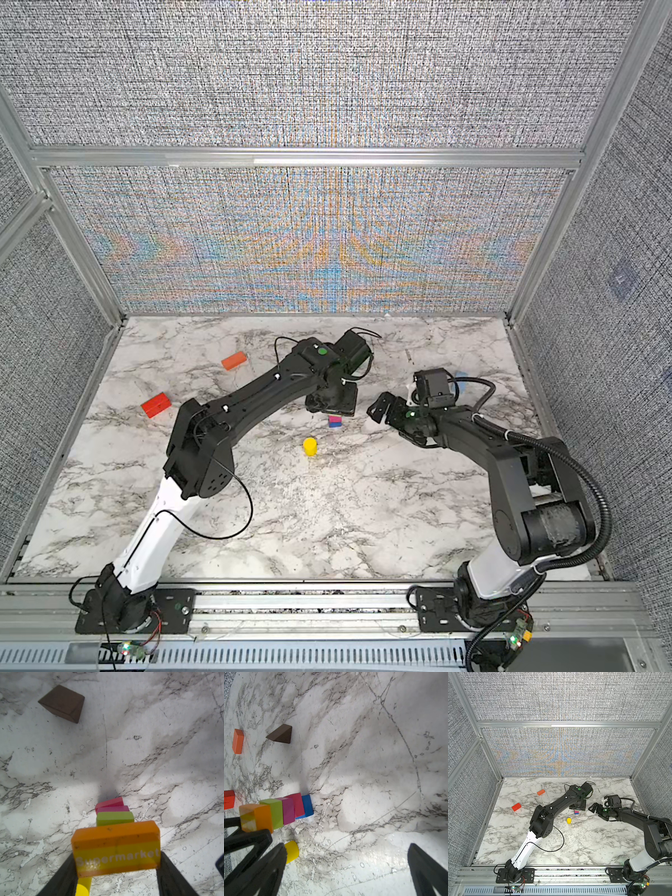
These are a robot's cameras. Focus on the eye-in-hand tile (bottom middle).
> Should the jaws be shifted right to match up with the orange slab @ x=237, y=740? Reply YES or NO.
NO
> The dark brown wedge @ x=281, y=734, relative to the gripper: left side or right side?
left
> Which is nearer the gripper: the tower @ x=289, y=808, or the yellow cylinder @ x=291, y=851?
tower
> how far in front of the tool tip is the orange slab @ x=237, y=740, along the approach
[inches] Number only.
11.6
